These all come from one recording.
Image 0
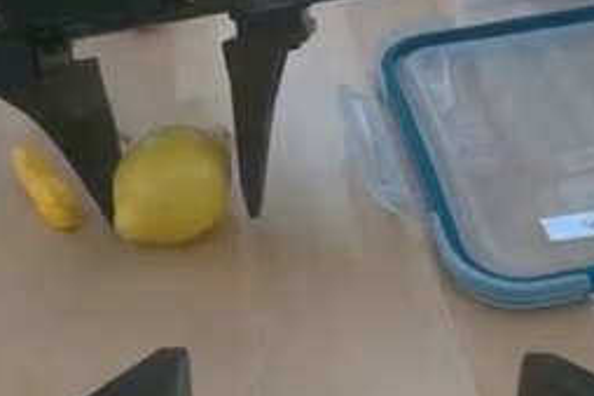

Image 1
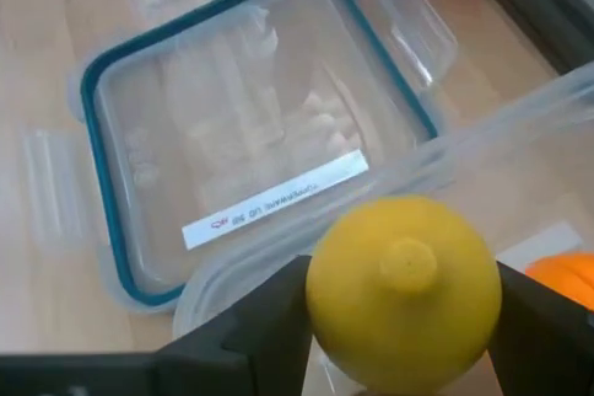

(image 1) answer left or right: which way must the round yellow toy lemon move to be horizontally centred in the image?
left

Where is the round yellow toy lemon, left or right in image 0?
left

